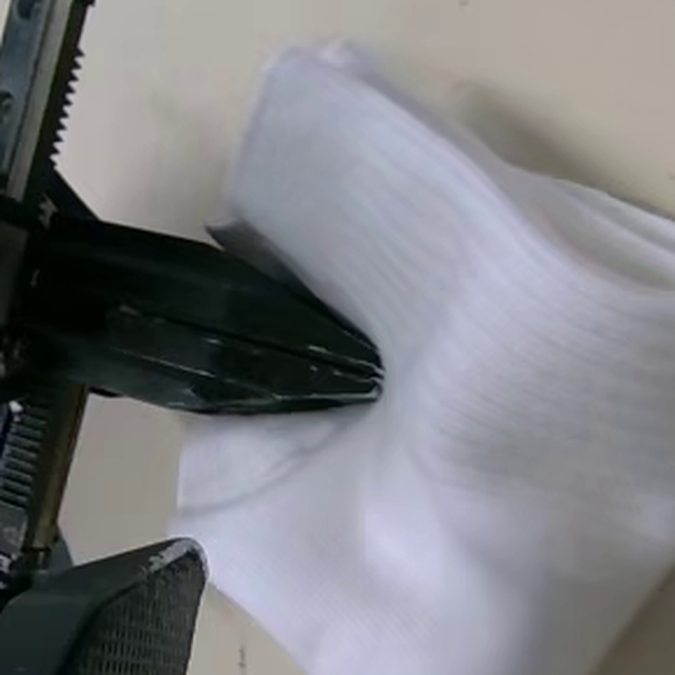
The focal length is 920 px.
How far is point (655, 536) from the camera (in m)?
0.114
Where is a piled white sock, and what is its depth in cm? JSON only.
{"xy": [448, 548], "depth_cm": 12.5}
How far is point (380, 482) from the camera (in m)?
0.144
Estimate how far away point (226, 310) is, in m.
0.170
